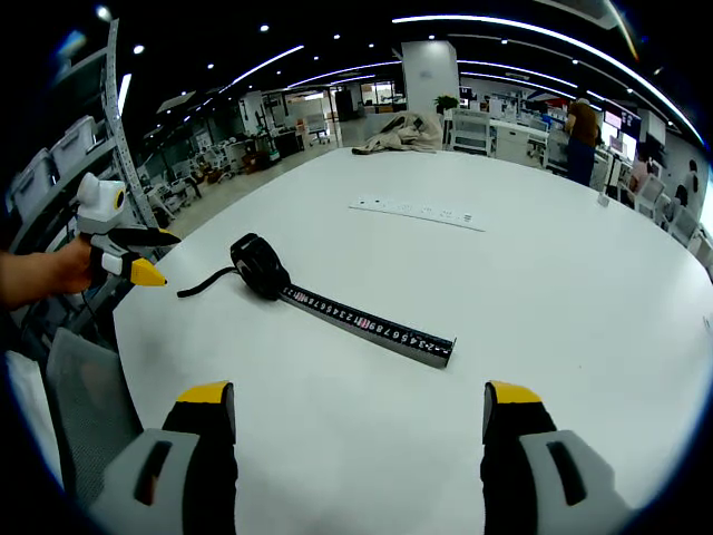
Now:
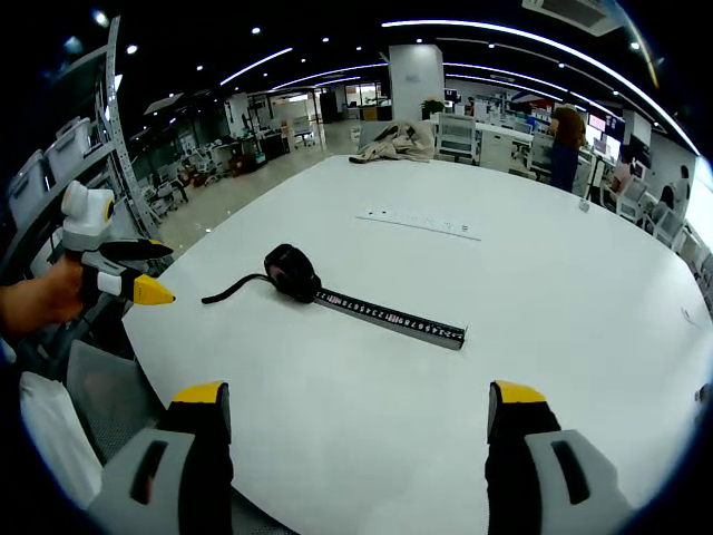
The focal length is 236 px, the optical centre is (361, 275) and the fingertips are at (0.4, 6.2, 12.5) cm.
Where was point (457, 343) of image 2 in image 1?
[442, 359]
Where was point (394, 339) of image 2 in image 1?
[368, 346]
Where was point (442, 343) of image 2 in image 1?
[424, 358]
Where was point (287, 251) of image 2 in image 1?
[251, 240]
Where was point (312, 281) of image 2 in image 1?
[277, 274]
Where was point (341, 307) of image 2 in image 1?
[307, 306]
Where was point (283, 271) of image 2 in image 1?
[245, 263]
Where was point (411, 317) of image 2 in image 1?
[385, 322]
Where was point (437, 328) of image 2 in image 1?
[417, 338]
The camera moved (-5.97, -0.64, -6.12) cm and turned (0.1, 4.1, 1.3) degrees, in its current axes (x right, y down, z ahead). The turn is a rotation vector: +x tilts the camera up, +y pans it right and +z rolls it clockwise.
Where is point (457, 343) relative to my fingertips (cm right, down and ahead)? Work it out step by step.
Match in image 1: (442, 359)
Lens distortion: too large to triangulate
Estimated depth ≈ 28.2 cm
Right of the camera ≈ 12.6 cm
Down from the camera ≈ 8.9 cm
From the fingertips = (right, down, depth) − fingertips = (12.6, 8.9, 28.2) − (0.4, 6.2, 12.5) = (12.2, 2.7, 15.7) cm
Between the fingers? no
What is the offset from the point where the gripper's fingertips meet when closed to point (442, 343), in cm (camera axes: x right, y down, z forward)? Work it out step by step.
Match in image 1: (424, 358)
Lens distortion: too large to triangulate
Estimated depth ≈ 29.2 cm
Right of the camera ≈ 10.9 cm
Down from the camera ≈ 9.1 cm
From the fingertips = (right, down, depth) − fingertips = (10.9, 9.1, 29.2) − (0.4, 6.2, 12.5) = (10.5, 2.9, 16.7) cm
Between the fingers? no
